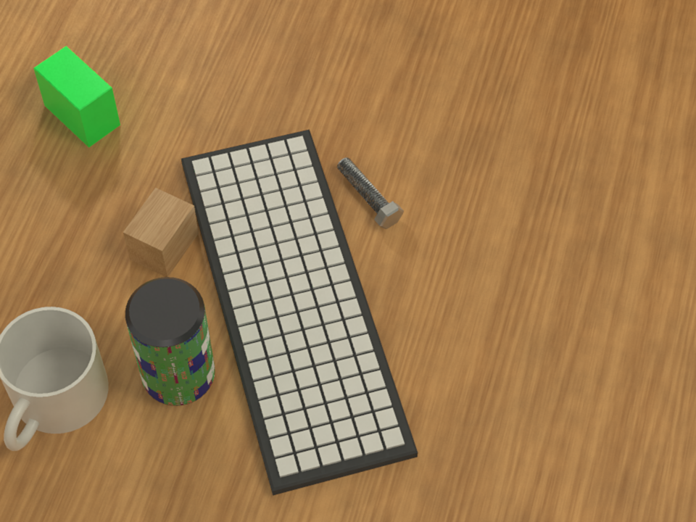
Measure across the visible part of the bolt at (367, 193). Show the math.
True span ≈ 8.3 cm
Opposite edges: (338, 164), (396, 222)
Span in pixels = √((396 − 338)² + (222 − 164)²) = 82 px
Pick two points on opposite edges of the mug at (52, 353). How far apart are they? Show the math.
True span ≈ 11.1 cm
Opposite edges: (50, 306), (57, 432)
Span in pixels = √((57 − 50)² + (432 − 306)²) = 126 px
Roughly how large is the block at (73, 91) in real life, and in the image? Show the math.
True span ≈ 9.4 cm
Opposite edges: (42, 62), (113, 129)
Span in pixels = √((113 − 42)² + (129 − 62)²) = 98 px
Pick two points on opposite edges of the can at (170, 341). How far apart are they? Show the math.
True span ≈ 6.4 cm
Opposite edges: (134, 350), (208, 332)
Span in pixels = √((208 − 134)² + (350 − 332)²) = 76 px
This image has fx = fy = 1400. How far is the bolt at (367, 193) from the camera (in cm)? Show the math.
Distance = focal length × true span / span in pixels = 1400 × 8.3 / 82 = 141.7 cm
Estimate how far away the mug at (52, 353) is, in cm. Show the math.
Distance = focal length × true span / span in pixels = 1400 × 11.1 / 126 = 123.3 cm
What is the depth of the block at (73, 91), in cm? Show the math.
Distance = focal length × true span / span in pixels = 1400 × 9.4 / 98 = 134.3 cm
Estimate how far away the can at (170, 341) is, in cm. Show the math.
Distance = focal length × true span / span in pixels = 1400 × 6.4 / 76 = 117.9 cm
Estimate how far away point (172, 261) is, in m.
1.302
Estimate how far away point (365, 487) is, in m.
1.203
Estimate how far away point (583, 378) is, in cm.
125.8
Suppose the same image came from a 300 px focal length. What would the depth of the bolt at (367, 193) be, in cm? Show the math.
Distance = focal length × true span / span in pixels = 300 × 8.3 / 82 = 30.4 cm
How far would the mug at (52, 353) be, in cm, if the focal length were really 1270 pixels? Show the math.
Distance = focal length × true span / span in pixels = 1270 × 11.1 / 126 = 111.9 cm
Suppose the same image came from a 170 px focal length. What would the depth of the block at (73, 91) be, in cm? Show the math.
Distance = focal length × true span / span in pixels = 170 × 9.4 / 98 = 16.3 cm
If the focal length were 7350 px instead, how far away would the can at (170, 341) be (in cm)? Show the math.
Distance = focal length × true span / span in pixels = 7350 × 6.4 / 76 = 618.9 cm
